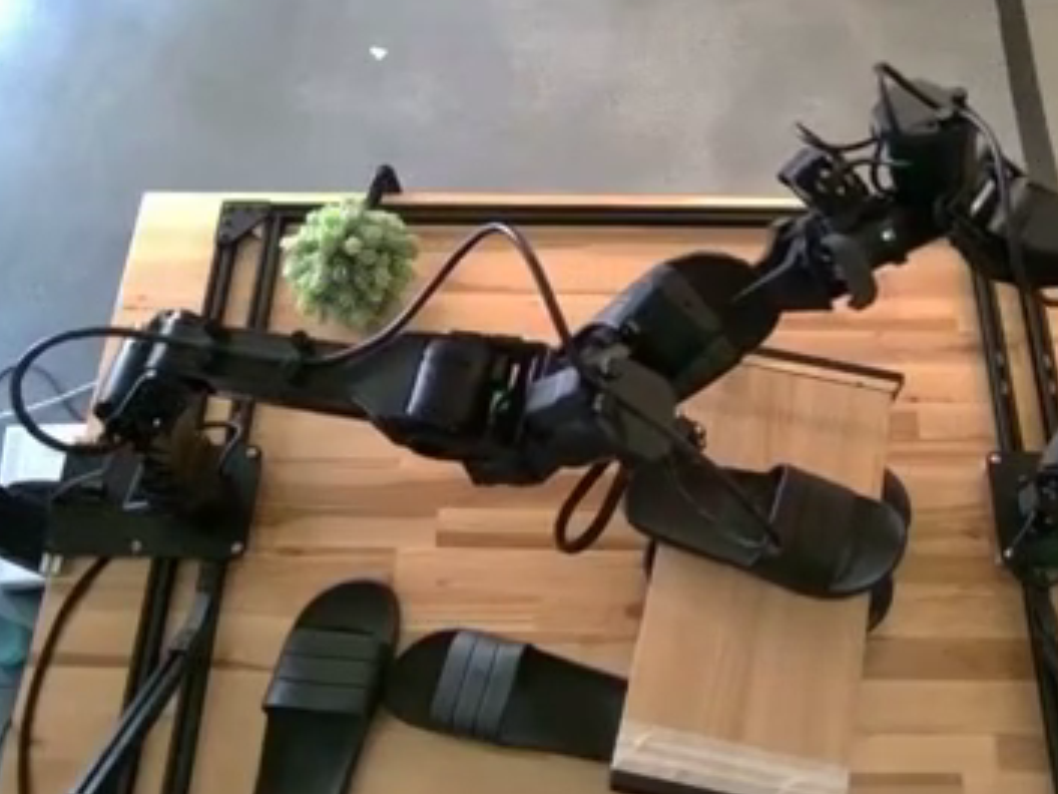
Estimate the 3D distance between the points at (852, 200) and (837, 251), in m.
0.084
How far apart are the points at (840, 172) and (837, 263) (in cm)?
8.2
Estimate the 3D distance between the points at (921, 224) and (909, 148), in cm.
7.5
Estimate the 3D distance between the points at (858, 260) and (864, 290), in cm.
2.3
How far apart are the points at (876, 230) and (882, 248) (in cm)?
1.5
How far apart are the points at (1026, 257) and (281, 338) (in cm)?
53.5
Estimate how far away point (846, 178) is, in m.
0.731
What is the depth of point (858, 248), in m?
0.691
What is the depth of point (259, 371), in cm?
60.9
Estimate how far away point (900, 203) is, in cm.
75.9
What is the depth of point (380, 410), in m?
0.582
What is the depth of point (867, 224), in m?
0.757
